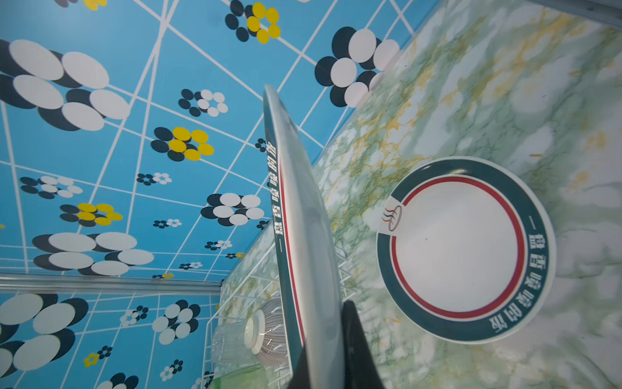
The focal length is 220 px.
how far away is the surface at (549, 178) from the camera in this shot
190mm

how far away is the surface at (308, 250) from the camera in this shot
80mm

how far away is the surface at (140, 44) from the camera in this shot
376mm

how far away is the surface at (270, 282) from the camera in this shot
565mm

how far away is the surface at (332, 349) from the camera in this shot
70mm

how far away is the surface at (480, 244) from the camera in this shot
216mm

